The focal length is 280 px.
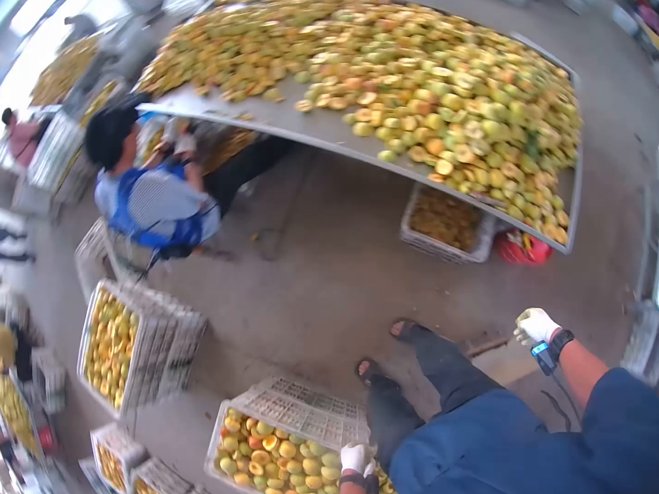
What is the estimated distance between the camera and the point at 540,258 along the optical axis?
0.92 m

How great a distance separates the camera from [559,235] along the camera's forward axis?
75.5 centimetres

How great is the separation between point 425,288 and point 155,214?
1.11 m

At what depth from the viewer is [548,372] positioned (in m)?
0.36

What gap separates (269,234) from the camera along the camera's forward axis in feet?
4.32

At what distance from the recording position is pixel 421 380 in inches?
44.11

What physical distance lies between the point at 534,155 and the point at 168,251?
57.42 inches

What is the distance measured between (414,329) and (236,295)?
0.81 meters

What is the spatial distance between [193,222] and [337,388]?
94.9 centimetres

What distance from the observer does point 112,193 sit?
68.9 centimetres

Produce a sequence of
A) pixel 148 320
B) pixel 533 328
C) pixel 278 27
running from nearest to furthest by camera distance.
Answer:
1. pixel 533 328
2. pixel 148 320
3. pixel 278 27

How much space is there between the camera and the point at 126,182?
68.3 centimetres

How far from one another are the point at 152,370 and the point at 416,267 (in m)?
1.22

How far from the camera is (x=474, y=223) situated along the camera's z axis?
115.7 centimetres

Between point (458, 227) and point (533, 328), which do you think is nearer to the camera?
point (533, 328)

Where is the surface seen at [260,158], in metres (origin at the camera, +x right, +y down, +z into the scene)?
(-0.307, -0.398, 1.192)

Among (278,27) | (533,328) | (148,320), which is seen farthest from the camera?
(278,27)

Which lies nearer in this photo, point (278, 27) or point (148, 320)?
point (148, 320)

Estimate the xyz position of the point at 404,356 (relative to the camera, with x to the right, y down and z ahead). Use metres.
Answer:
(0.332, 0.487, 1.154)

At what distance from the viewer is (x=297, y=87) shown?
0.99 m

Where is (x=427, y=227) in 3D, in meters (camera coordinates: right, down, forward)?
(0.416, -0.086, 1.148)

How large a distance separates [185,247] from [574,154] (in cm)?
161.8
